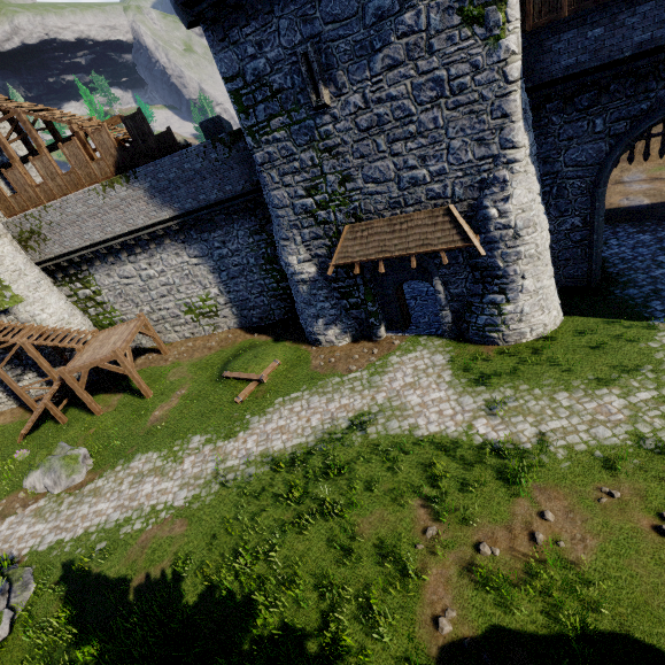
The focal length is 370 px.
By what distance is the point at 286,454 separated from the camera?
43.5 ft

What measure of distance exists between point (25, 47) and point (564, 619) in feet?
386

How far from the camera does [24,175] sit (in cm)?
1927

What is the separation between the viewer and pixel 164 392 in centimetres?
1989

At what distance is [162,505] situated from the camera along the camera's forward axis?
1359 cm

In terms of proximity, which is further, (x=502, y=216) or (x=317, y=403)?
(x=317, y=403)

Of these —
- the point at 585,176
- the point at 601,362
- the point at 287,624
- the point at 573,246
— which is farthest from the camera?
the point at 573,246

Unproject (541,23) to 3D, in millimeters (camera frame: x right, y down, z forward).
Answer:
(6575, -9730, 11613)

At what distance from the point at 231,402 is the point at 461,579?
39.6 feet

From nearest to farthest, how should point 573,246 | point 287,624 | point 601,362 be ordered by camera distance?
point 287,624
point 601,362
point 573,246

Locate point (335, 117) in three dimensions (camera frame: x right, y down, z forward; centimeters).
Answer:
(11, -763, 1302)

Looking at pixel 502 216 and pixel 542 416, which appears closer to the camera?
pixel 542 416

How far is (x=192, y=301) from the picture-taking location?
22.3 m

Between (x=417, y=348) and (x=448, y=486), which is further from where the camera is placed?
(x=417, y=348)

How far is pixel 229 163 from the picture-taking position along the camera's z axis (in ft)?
56.0

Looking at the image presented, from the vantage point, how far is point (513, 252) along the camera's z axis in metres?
13.1

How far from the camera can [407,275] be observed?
635 inches

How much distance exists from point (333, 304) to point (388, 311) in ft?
8.83

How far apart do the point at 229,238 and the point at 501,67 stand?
1408cm

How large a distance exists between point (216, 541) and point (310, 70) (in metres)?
15.8

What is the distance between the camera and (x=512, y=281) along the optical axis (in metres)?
13.7

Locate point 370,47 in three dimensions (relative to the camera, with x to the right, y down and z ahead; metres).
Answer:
(1.17, -8.89, 11.45)

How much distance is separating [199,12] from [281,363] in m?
14.2
